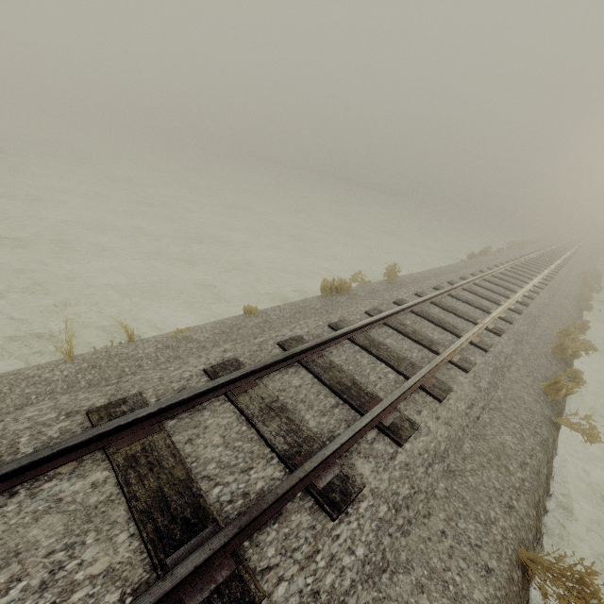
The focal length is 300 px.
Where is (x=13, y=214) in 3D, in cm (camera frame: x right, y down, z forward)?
(-1014, -307, 1062)

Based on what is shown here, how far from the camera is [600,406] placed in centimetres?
847

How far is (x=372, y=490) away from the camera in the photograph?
3.32 m

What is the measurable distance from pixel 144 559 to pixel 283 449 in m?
1.52

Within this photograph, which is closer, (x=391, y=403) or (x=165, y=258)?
(x=391, y=403)

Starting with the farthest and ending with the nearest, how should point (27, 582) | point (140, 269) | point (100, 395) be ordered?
point (140, 269) > point (100, 395) > point (27, 582)

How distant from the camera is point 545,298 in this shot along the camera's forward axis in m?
12.6

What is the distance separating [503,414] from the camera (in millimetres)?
5250

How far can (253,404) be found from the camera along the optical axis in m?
3.93

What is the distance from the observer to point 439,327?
7523mm

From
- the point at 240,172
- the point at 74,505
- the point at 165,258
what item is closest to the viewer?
the point at 74,505

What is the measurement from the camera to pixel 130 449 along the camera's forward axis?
305cm

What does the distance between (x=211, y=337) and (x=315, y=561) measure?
359cm

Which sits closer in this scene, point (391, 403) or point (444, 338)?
point (391, 403)

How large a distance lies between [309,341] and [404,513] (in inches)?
119

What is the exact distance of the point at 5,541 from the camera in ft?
7.48

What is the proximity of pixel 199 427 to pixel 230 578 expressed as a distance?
1498 millimetres

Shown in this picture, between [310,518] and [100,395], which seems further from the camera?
[100,395]

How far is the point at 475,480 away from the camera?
390 cm

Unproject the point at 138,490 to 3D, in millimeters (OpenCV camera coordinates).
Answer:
(-1486, 1708, 2740)

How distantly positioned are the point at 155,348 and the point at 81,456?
6.61ft
